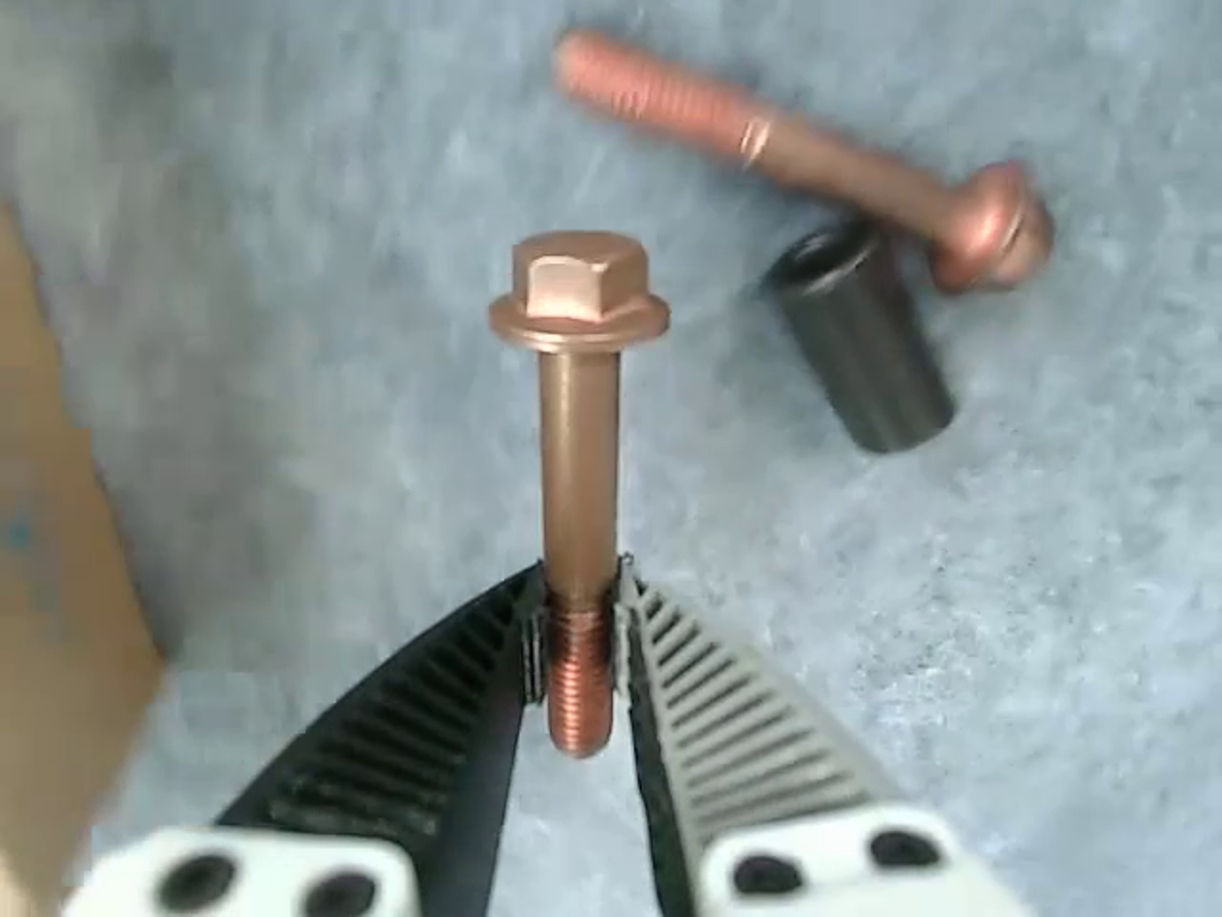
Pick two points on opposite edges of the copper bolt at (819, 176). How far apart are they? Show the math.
Actual span ≈ 6.9 cm
Edge pixels: (596, 108), (1050, 248)
Span in the image = √((1050 - 596)² + (248 - 108)²) = 475 px
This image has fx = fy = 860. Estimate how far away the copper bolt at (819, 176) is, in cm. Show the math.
Distance from the camera = focal length · actual span / span in the image = 860 · 6.9 / 475 = 12.5 cm
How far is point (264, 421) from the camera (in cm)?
13.6
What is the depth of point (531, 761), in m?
0.18
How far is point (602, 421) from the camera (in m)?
0.11
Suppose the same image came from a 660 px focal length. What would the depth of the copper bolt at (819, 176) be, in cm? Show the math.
Distance from the camera = focal length · actual span / span in the image = 660 · 6.9 / 475 = 9.6 cm
